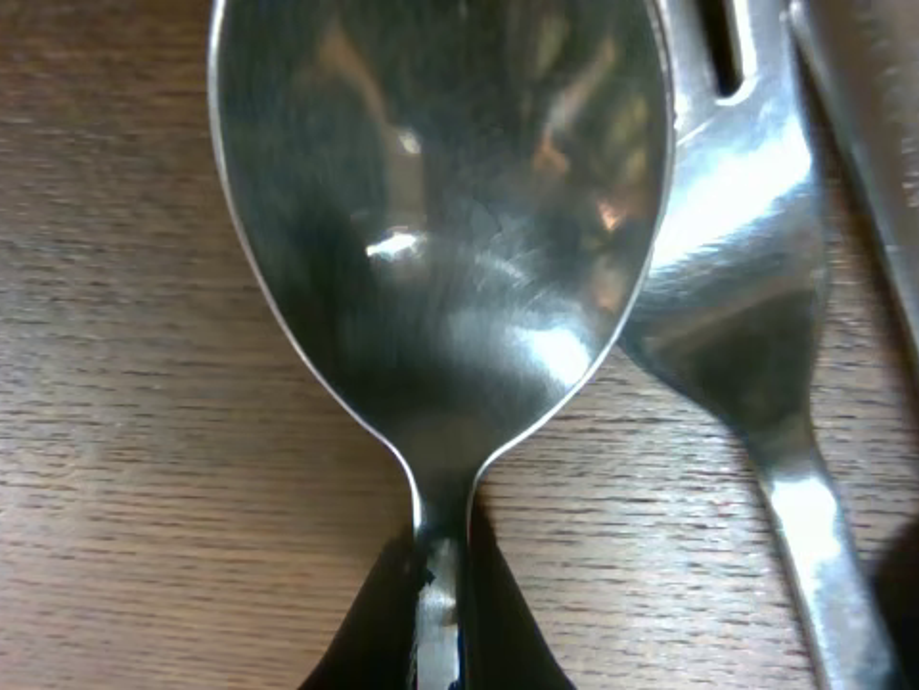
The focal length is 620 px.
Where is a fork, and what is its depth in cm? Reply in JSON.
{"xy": [730, 313], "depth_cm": 7.4}
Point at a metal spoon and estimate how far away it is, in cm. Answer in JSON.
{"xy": [445, 131], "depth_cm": 6.7}
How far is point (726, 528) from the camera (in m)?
0.088
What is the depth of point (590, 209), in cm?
6.9
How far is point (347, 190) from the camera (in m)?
0.071
